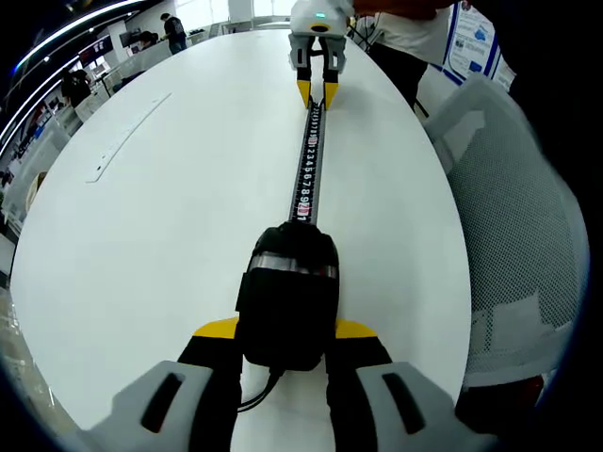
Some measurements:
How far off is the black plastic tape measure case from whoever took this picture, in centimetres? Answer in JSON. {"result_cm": 8.1}
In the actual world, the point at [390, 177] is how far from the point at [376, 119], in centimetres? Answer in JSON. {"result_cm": 14.1}
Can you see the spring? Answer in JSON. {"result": false}
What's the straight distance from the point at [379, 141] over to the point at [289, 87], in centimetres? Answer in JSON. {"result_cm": 22.0}
